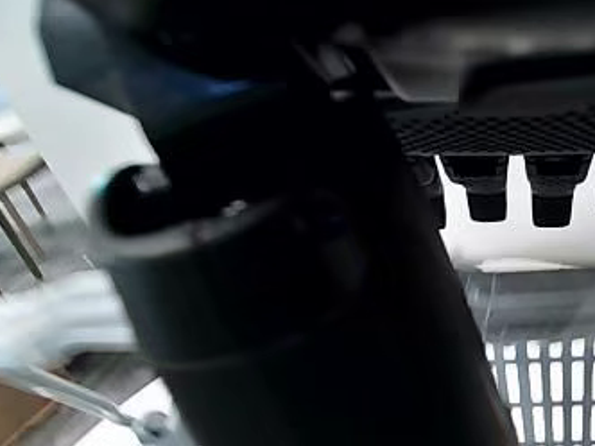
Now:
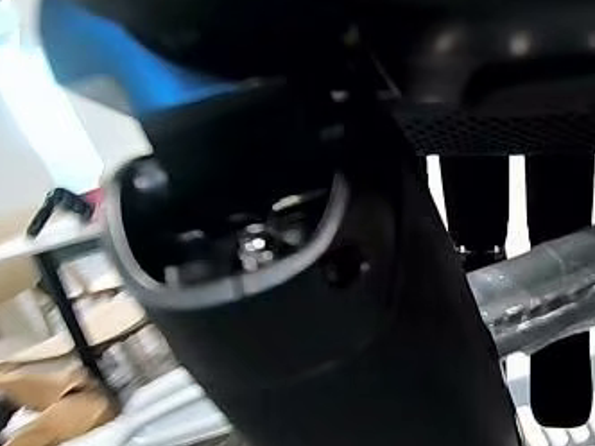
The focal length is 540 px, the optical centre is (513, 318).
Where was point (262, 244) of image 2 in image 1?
moved
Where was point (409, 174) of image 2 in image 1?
on the gripper
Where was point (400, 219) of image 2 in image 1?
on the gripper
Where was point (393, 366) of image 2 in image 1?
on the gripper
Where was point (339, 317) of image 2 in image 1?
on the gripper
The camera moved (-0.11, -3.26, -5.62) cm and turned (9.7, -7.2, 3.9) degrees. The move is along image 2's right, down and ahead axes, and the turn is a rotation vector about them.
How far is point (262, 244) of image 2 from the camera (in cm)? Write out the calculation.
In image 1: it moved, so can't triangulate
Depth by eye ≈ 5.0 cm
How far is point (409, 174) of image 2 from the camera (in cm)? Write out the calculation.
In image 1: it moves with the camera, so can't triangulate
Depth by eye ≈ 5.7 cm
